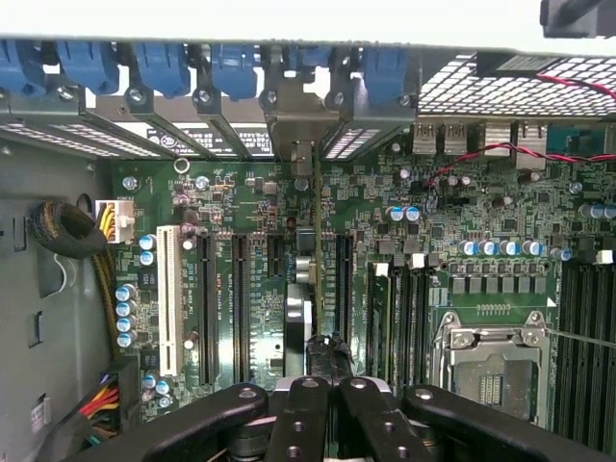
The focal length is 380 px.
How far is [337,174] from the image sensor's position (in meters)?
0.226

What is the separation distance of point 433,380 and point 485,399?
0.123ft

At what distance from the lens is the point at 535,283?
0.233 m

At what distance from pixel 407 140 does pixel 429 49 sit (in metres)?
0.144

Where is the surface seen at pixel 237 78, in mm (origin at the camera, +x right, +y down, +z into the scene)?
(-19, -43, 103)

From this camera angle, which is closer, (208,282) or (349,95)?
(349,95)

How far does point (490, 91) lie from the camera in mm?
155

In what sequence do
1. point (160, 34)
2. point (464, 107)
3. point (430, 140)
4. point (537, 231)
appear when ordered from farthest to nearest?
point (537, 231) → point (430, 140) → point (464, 107) → point (160, 34)

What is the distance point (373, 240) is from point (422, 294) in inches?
1.76

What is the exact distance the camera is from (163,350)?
21.5 cm

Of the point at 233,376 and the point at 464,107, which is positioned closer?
the point at 464,107

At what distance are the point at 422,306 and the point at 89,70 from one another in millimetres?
205

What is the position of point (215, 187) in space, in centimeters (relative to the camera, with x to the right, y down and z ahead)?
(-5.4, -2.8, 22.3)

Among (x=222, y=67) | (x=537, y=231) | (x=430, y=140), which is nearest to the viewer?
(x=222, y=67)

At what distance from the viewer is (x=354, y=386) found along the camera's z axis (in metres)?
0.103

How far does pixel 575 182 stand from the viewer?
0.232 m

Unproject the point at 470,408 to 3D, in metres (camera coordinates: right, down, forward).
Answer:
(0.038, 0.041, 0.088)

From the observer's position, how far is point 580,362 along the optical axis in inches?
9.47

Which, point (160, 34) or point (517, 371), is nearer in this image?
point (160, 34)

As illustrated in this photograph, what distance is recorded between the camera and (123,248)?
0.728 feet

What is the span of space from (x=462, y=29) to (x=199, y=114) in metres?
0.077

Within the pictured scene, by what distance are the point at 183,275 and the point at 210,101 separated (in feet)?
0.441

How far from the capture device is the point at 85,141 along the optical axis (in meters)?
0.160
